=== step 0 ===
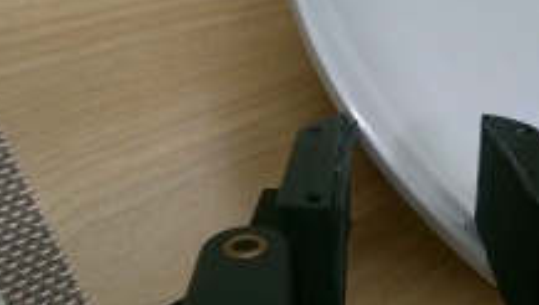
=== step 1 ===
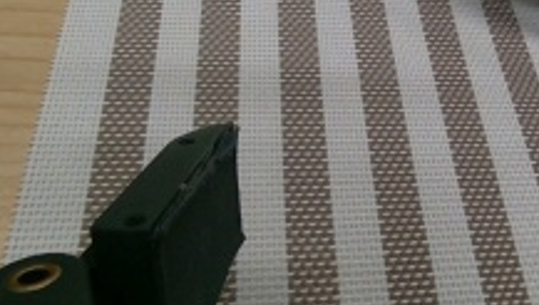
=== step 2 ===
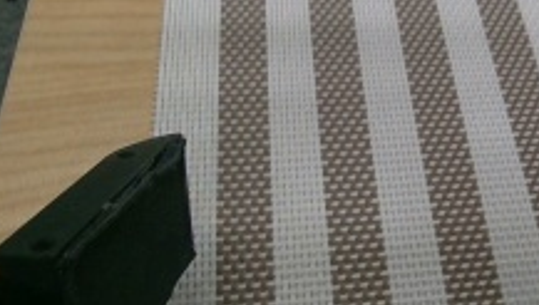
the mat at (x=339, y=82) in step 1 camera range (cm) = 15.3
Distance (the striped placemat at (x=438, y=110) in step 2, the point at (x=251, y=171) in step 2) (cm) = 4.6
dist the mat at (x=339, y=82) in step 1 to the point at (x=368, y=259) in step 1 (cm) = 5.2
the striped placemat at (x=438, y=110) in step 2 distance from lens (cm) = 12.4
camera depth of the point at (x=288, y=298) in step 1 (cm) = 12.2
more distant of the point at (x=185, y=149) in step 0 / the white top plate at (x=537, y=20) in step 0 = white top plate at (x=537, y=20) in step 0
